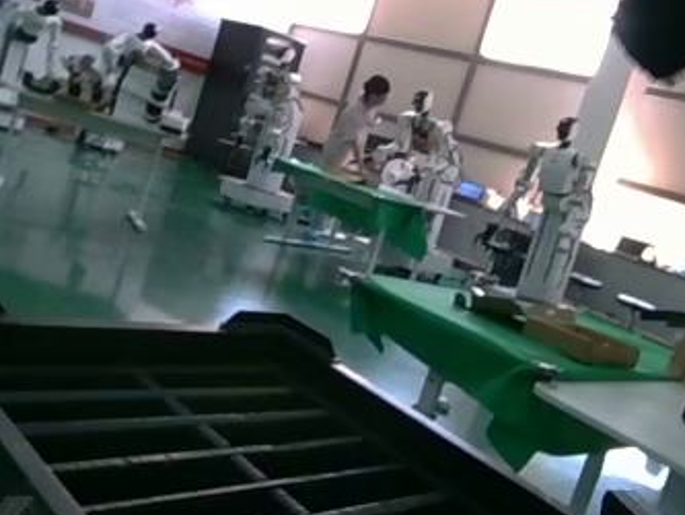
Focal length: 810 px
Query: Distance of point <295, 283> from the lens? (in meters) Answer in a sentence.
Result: It's roughly 5.03 metres from the lens.
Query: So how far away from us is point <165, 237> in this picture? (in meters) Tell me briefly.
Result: Around 5.02 metres.
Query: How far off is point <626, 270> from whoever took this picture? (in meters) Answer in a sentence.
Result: I'd estimate 6.61 metres.
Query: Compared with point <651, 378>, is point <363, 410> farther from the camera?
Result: no
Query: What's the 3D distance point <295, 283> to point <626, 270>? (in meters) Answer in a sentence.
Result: It comes to 3.00 metres.
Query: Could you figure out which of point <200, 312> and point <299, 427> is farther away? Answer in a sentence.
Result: The farther one is point <200, 312>.
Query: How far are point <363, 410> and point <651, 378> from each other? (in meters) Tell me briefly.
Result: Around 1.55 metres, point to point.
